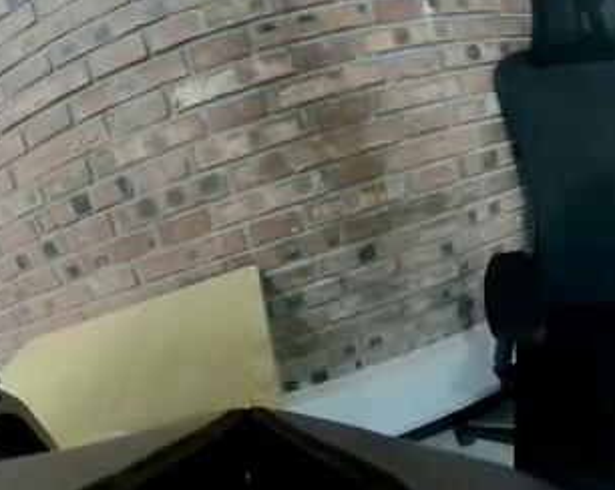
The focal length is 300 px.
Distance of the spot at x=121, y=410 from camera < 0.7 meters? (Y/N) Answer: Y
How far away does the spot at x=427, y=252 sit from the point where this was shot? A rough figure will do. Answer in a sentence. Answer: The estimated depth of the spot at x=427, y=252 from the camera is 0.71 meters.
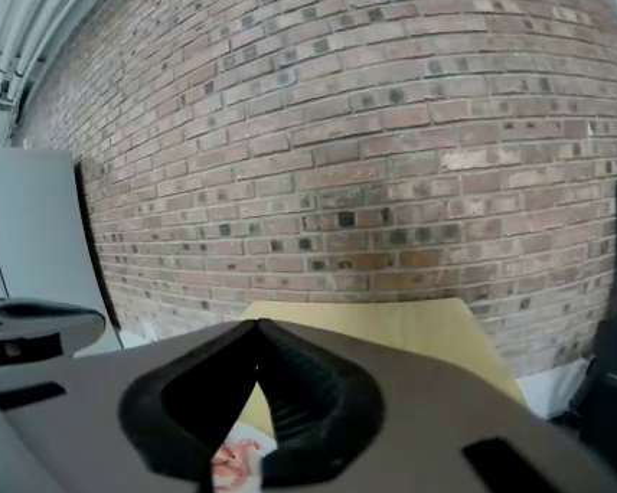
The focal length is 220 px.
Distance of the spot at x=359, y=56 from camera < 1 meter? (Y/N) Answer: Y
How far away does the spot at x=179, y=137 sit from the point where this was shot? A rough figure will do. Answer in a sentence. Answer: The estimated depth of the spot at x=179, y=137 from the camera is 0.60 meters.
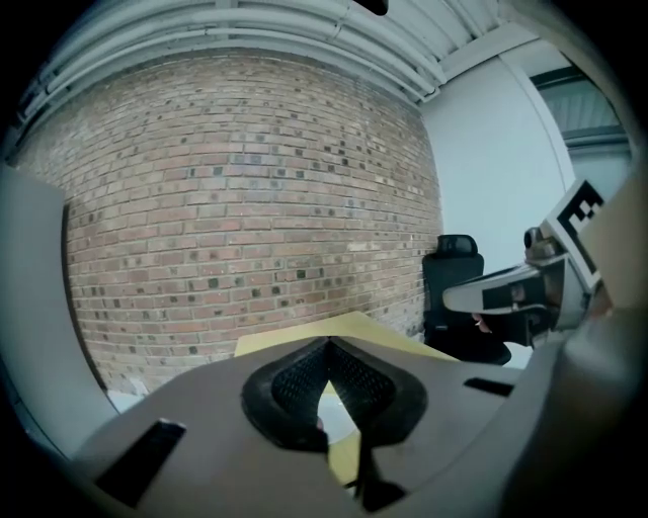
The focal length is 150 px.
Distance of the spot at x=380, y=193 from camera < 0.41 meters? (Y/N) Answer: N
How far away does the spot at x=367, y=172 sit from the point where this was shot? A rough figure will do. Answer in a sentence. Answer: The estimated depth of the spot at x=367, y=172 from the camera is 0.83 meters.
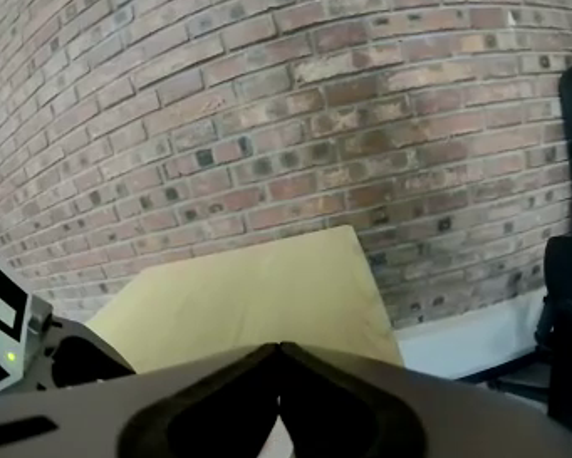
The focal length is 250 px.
Distance of the spot at x=468, y=124 from camera < 0.88 meters? (Y/N) Answer: Y
How far away does the spot at x=140, y=49 sit from the point where this was shot? A rough figure will do. Answer in a sentence. Answer: The estimated depth of the spot at x=140, y=49 from the camera is 0.47 meters.
